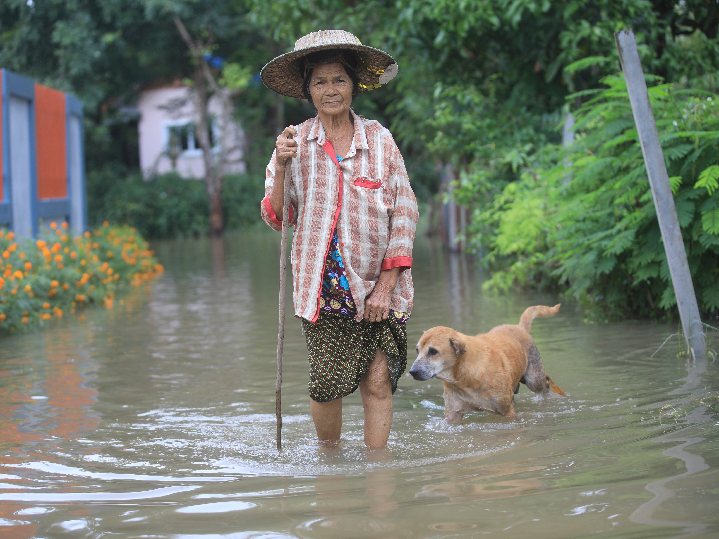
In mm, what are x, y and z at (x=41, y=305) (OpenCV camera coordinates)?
(-4068, 464, 9380)

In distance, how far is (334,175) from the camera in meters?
3.88

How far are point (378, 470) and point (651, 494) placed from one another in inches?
52.3

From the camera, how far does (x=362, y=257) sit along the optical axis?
3877 mm

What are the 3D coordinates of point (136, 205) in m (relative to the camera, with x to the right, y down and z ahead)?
(-8.75, -2.50, 28.72)

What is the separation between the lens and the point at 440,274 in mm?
12550

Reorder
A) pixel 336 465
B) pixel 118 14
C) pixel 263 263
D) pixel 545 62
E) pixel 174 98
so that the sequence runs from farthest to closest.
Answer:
1. pixel 174 98
2. pixel 118 14
3. pixel 263 263
4. pixel 545 62
5. pixel 336 465

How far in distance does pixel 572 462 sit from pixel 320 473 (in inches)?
49.7

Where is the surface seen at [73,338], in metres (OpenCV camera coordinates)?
(-3.21, 0.77, 8.21)

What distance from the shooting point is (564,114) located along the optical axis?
1081 cm

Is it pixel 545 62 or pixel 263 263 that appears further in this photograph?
pixel 263 263

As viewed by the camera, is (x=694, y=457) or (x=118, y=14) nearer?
(x=694, y=457)

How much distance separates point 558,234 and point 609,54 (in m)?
5.08

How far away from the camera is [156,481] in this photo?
3.69 m

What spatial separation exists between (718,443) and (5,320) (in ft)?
24.1

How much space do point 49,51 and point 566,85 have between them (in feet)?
67.0

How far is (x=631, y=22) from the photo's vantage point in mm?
11182

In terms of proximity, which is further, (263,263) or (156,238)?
(156,238)

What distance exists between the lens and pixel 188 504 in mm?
3325

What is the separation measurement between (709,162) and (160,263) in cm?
1468

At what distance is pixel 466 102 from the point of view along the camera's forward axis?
502 inches

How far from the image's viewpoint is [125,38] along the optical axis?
27779mm

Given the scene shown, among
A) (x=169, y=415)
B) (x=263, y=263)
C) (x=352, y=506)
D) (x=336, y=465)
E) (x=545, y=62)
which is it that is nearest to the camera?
(x=352, y=506)
